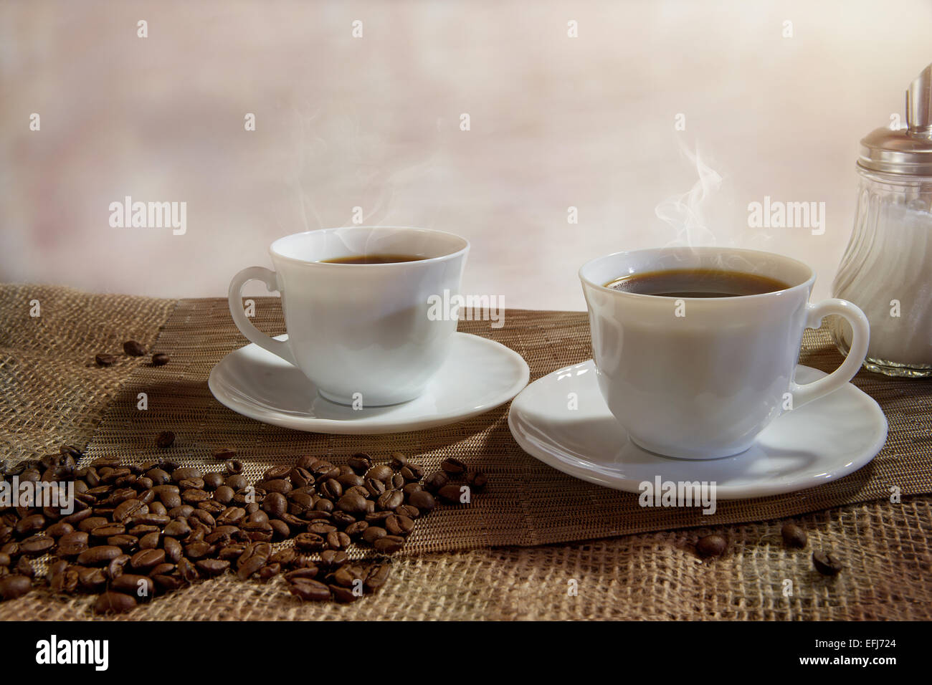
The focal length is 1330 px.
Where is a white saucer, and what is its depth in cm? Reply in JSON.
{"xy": [735, 477], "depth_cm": 49.4}
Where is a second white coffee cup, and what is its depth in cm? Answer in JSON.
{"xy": [360, 309], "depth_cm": 55.6}
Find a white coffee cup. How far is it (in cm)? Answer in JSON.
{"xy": [707, 349], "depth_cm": 48.7}
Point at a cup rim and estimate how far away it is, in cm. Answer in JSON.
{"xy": [700, 299], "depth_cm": 47.8}
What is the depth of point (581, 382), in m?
0.583
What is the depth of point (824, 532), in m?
0.487
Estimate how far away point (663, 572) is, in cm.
46.6
